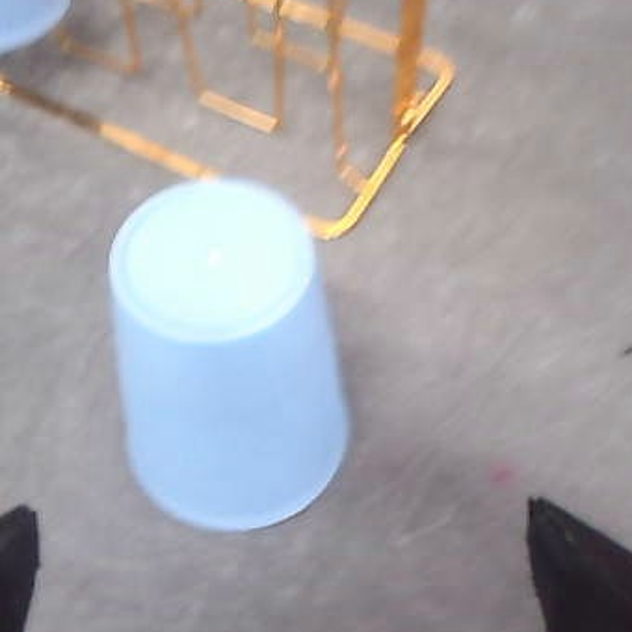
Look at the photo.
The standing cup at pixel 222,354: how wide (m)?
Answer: Roughly 0.066 m
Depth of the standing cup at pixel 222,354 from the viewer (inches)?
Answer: Roughly 8.7 in
